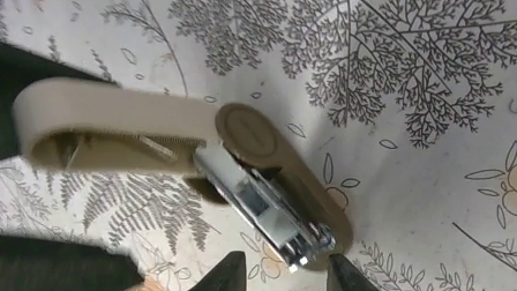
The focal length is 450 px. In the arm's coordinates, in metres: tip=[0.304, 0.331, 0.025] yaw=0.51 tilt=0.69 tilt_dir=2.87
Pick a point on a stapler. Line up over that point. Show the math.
Stapler: at (74, 124)
Spot straight below the gripper: (286, 263)
Gap right in the image: about -0.037 m
Gap up in the image: about 0.051 m
Image right, in the arm's axes = (cos(yaw), sin(yaw)) = (cos(0.51), sin(0.51)) = (0.873, 0.488)
Image up, in the arm's axes = (-sin(yaw), cos(yaw)) = (-0.488, 0.873)
Move = gap right * image right + gap up * image up = -0.037 * (0.873, 0.488) + 0.051 * (-0.488, 0.873) = (-0.057, 0.026) m
New position = tip + move = (0.304, 0.331) + (-0.057, 0.026) = (0.247, 0.357) m
Length of the move = sqrt((-0.057)^2 + 0.026^2) = 0.063 m
Lined up to begin with (within 0.02 m)? 0.063 >= 0.02, so no
